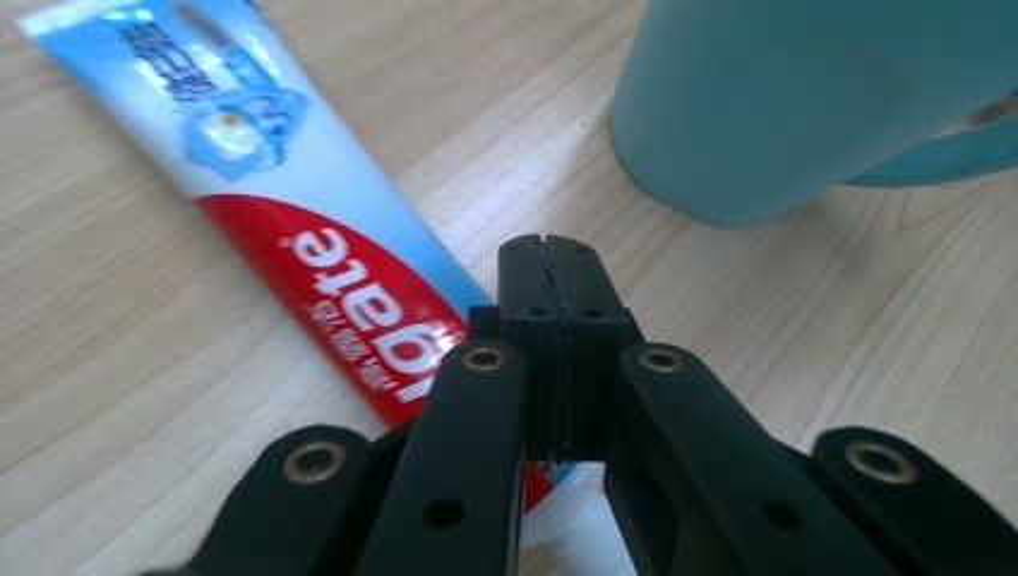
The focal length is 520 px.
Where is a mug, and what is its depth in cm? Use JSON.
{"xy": [781, 109], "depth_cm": 11.9}
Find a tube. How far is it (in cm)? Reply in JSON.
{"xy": [298, 241], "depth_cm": 11.9}
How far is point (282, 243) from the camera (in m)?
0.12
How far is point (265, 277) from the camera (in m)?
0.12
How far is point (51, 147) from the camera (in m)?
0.14
